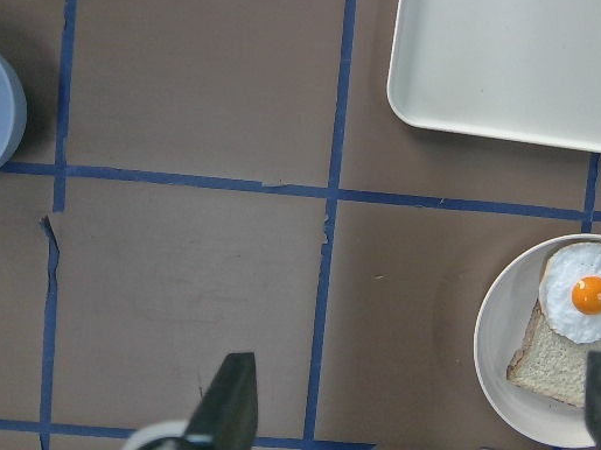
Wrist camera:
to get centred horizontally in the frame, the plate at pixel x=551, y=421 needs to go left.
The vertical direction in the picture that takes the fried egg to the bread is down.
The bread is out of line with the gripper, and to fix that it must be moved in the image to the left.
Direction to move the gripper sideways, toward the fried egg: right.
